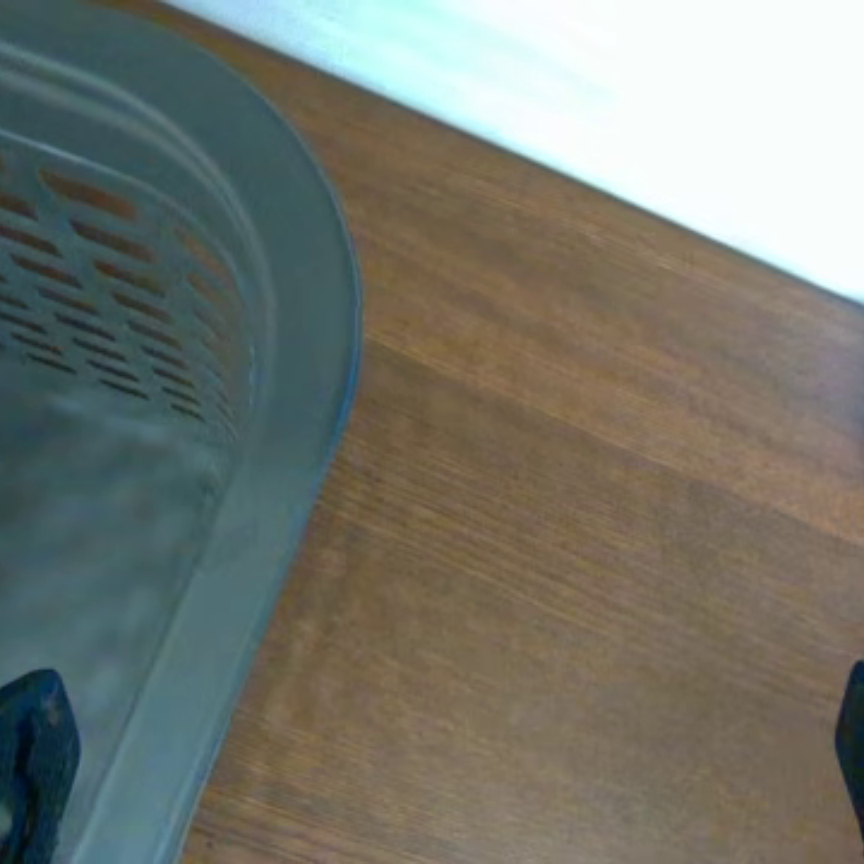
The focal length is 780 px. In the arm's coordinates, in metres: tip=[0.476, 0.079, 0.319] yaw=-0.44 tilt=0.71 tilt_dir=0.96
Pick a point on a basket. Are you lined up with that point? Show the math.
Basket: pixel (282, 286)
Where the gripper would land if lowered vertically: (369, 643)
Gap right in the picture ≈ -0.030 m
Gap up in the picture ≈ 0.078 m
Picture right, in the arm's axes = (cos(yaw), sin(yaw)) = (cos(-0.44), sin(-0.44)) = (0.905, -0.426)
Picture up, in the arm's axes = (-sin(yaw), cos(yaw)) = (0.426, 0.905)
Move = gap right × picture right + gap up × picture up = -0.030 × (0.905, -0.426) + 0.078 × (0.426, 0.905) = (0.006, 0.083) m
Target = tip + move = (0.476, 0.079) + (0.006, 0.083) = (0.482, 0.162) m
Length of the move = √(0.006² + 0.083²) = 0.083 m
Lined up (within 0.02 m)? 0.083 ≥ 0.02, so no
